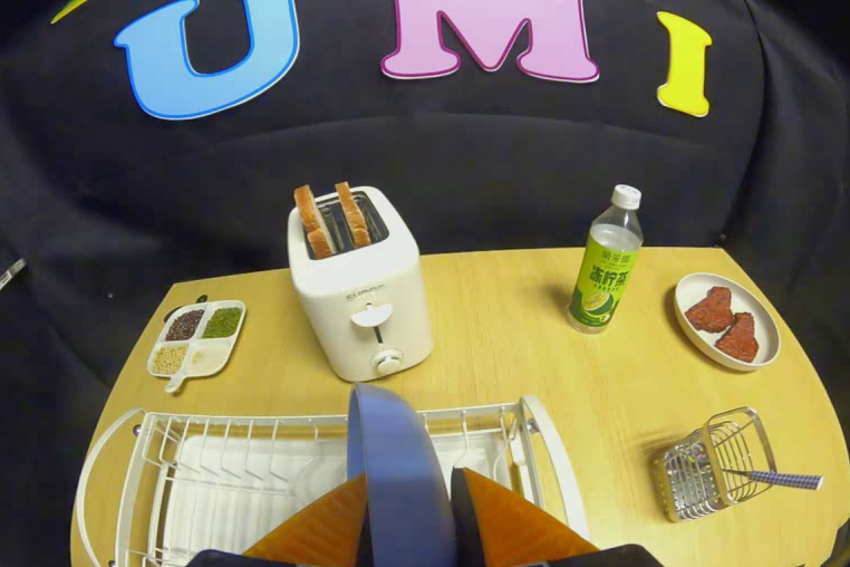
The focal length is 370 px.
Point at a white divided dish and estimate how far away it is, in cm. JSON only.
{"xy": [197, 340], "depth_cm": 44.4}
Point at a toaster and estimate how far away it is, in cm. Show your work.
Position in the image: (359, 285)
Endpoints: (295, 291), (421, 269)
Span in pixels = √((421 − 295)² + (291 − 269)²) = 128 px
Actual span ≈ 11.3 cm
Depth = focal length × actual span ÷ span in pixels = 370 × 11.3 ÷ 128 = 32.7 cm
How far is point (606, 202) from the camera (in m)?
0.597
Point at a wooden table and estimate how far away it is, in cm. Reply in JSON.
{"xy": [523, 335], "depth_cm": 46.2}
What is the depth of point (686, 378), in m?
0.377
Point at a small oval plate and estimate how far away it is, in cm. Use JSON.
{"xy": [726, 320], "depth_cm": 40.9}
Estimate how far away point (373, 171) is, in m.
0.510
